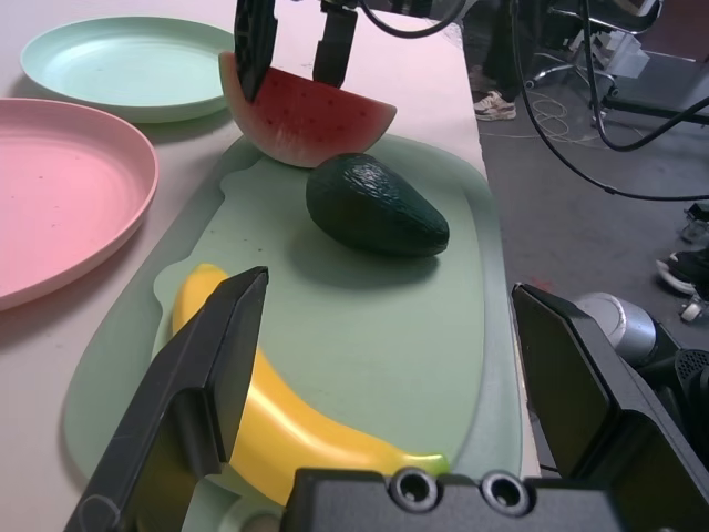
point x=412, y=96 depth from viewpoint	17 in
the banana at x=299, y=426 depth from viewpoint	6 in
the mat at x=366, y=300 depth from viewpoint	9 in
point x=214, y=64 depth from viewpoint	16 in
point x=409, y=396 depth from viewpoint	8 in
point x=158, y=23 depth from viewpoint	17 in
